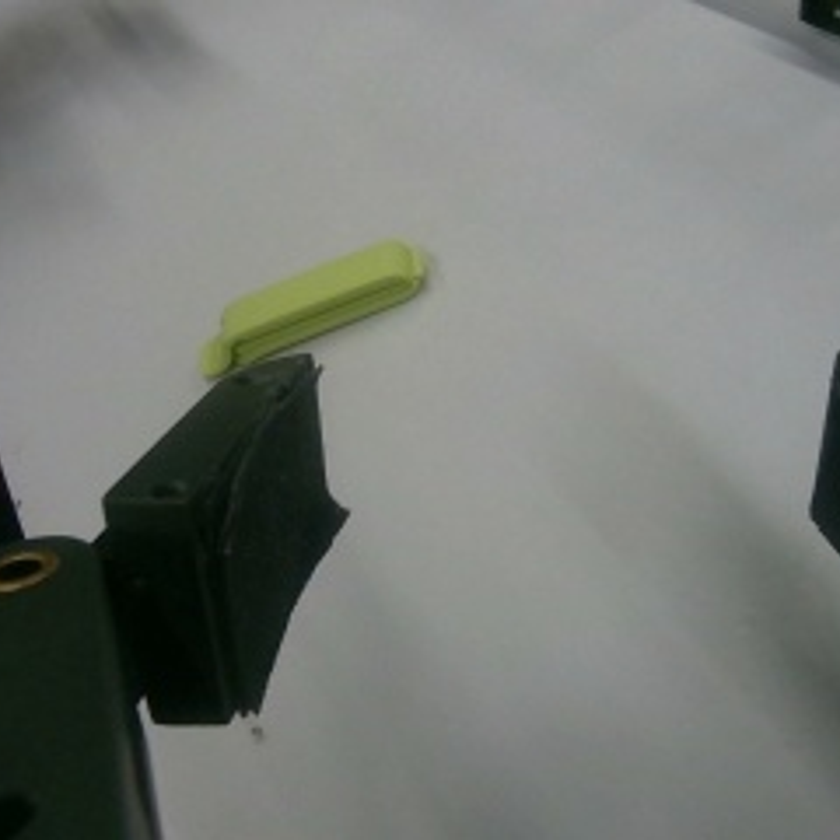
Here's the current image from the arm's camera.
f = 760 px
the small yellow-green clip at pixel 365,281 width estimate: 1.5 centimetres.
